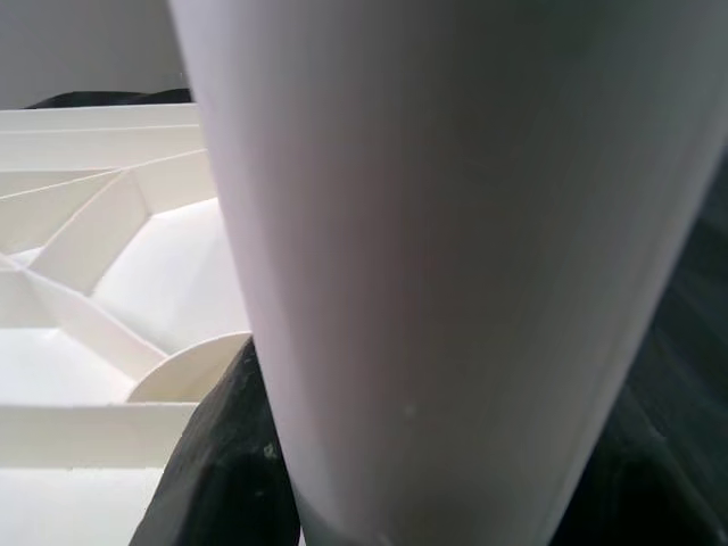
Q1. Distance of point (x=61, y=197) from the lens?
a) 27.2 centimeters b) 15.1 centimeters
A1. a

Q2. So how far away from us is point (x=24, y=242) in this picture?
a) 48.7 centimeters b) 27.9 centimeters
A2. b

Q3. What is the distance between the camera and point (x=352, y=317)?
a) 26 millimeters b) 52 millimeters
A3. b

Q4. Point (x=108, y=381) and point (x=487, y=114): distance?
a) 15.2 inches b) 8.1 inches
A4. b

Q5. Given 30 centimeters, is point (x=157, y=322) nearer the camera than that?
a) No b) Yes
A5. b

